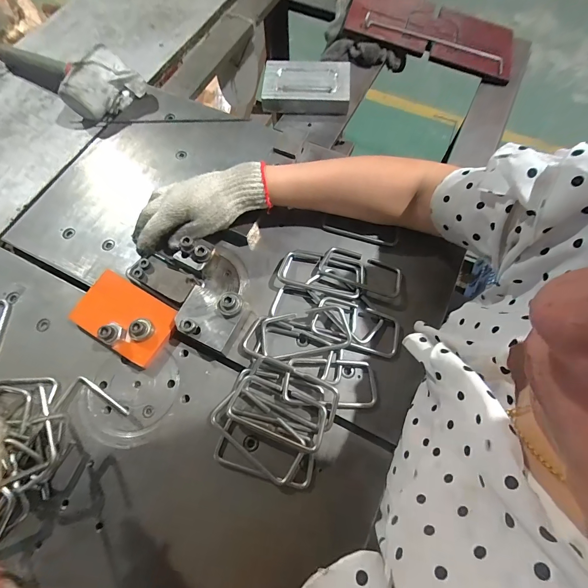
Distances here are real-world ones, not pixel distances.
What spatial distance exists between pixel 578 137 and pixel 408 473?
8.839ft

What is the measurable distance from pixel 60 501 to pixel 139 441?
0.304 feet

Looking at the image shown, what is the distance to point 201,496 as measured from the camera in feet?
1.073

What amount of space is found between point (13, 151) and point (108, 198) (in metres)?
0.209

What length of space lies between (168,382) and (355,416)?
0.220 metres

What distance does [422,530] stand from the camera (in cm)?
21.6

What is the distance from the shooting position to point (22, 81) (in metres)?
0.587

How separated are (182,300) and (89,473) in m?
0.208

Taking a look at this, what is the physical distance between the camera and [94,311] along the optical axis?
38.8cm

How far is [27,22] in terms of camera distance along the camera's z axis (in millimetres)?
914

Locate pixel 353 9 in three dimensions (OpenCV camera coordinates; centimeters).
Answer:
(11.6, -54.9, 60.6)

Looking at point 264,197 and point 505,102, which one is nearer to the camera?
point 264,197

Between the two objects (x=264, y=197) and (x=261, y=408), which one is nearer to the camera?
(x=261, y=408)

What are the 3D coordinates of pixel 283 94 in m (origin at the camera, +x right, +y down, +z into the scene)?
(-0.017, -0.324, 0.510)

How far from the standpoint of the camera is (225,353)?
383 millimetres

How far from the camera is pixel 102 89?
1.653ft

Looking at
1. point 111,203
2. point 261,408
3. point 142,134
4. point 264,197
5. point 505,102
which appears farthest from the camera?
point 505,102

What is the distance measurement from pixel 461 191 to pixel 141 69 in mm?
643

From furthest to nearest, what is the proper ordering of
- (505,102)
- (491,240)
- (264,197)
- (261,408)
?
(505,102) → (264,197) → (261,408) → (491,240)

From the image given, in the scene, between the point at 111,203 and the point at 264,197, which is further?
the point at 111,203

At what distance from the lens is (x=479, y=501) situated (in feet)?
0.678

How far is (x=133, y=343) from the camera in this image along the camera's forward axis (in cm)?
37.1

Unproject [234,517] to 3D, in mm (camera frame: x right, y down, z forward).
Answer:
(-61, 229, 321)
